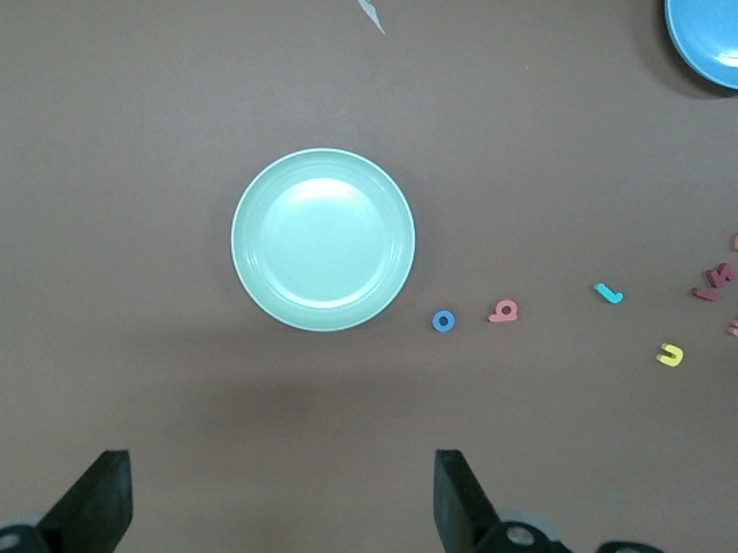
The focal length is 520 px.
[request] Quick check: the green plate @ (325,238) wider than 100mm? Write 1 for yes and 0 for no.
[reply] 1
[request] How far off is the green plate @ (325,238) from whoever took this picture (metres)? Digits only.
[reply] 0.574
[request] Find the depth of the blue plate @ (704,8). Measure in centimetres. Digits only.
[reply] 55.3
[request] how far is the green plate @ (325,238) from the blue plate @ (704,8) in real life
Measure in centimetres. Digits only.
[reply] 47.9
